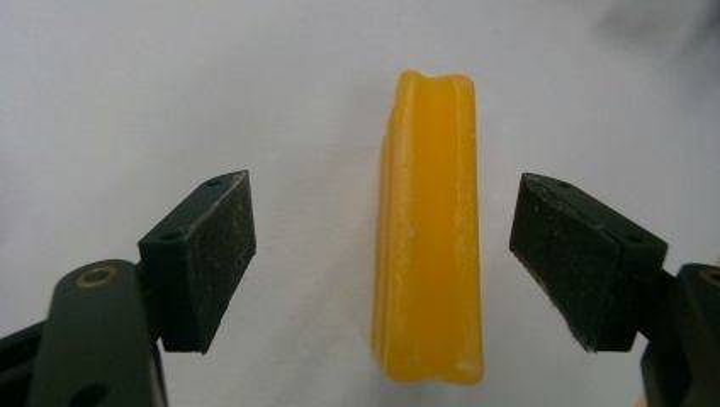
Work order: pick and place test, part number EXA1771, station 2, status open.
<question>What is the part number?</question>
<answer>The part number is EXA1771.</answer>
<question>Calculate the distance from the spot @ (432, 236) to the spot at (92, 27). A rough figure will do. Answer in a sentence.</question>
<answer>They're about 23 cm apart.</answer>
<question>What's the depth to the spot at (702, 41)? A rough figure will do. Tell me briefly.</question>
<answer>Close to 23 cm.</answer>
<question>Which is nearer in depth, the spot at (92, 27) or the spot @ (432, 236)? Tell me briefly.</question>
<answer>the spot @ (432, 236)</answer>
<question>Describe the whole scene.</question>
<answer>A yellow-orange, ridged bar lies on a plain whitish-grey surface. Two black gripper jaws are open on either side of it, and there is a blurry dark shadow in the upper right corner.</answer>
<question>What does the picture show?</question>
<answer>The picture shows a grooved yellow-orange bar on a pale surface between the open black jaws of a gripper.</answer>
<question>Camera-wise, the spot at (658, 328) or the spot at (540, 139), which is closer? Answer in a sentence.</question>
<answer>That would be the spot at (658, 328).</answer>
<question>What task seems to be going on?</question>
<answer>The gripper seems to be lining up to grasp the object between its jaws.</answer>
